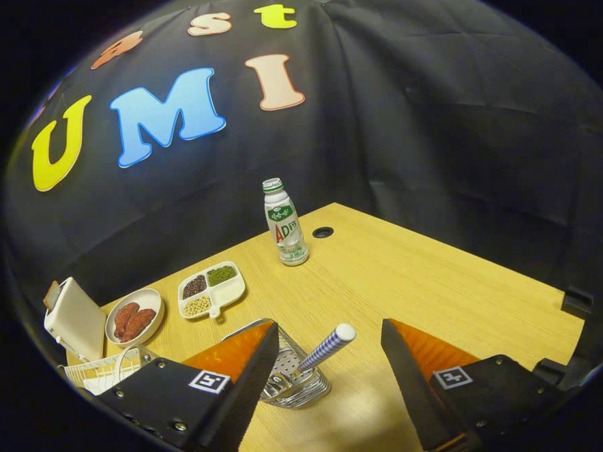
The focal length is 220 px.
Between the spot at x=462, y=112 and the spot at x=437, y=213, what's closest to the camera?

Should be the spot at x=462, y=112.

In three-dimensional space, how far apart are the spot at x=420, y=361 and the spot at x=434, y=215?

About 30.9 inches.

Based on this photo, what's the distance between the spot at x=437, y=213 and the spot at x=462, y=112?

~17.1 inches

